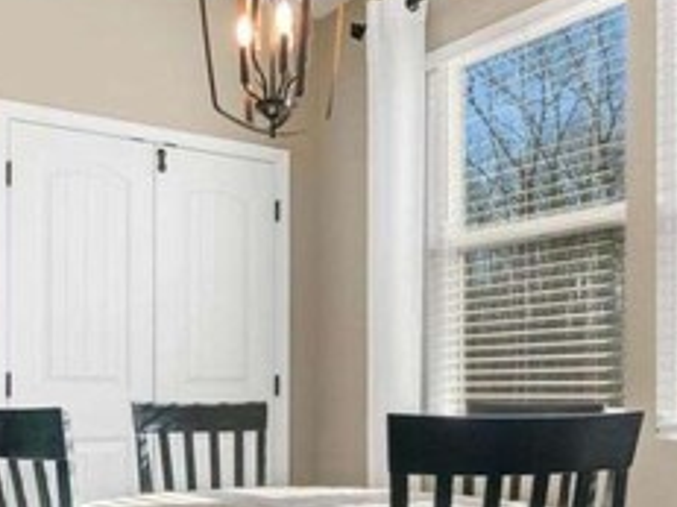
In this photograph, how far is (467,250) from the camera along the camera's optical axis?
3.91 m

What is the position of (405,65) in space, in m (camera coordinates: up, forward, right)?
(0.70, 4.03, 0.26)

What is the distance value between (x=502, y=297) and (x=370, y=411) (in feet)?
2.22

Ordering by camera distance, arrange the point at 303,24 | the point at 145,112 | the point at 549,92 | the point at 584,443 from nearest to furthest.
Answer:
1. the point at 584,443
2. the point at 303,24
3. the point at 549,92
4. the point at 145,112

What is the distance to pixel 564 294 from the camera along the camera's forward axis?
3457mm

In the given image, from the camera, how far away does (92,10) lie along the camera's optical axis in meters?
4.24

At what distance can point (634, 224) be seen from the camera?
10.3 ft

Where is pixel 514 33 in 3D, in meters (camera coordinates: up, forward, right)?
(0.76, 3.75, 0.63)

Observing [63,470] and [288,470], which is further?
[288,470]

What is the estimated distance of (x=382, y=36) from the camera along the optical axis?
4106 mm

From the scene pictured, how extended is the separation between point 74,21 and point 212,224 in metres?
0.96

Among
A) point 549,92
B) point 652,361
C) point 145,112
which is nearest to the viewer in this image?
point 652,361

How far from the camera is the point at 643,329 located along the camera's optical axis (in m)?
3.07

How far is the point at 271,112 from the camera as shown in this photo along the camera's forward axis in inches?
88.4

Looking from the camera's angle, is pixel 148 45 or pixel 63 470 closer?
pixel 63 470

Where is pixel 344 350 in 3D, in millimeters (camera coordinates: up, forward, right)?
(-428, 4405, 26)

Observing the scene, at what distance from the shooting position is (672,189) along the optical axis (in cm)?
306

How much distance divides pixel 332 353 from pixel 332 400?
208mm

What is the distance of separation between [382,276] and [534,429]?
98.5 inches

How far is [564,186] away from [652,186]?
0.44 meters

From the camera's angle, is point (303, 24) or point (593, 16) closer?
point (303, 24)

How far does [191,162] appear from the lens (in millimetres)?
4418

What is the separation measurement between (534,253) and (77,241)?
5.86 feet
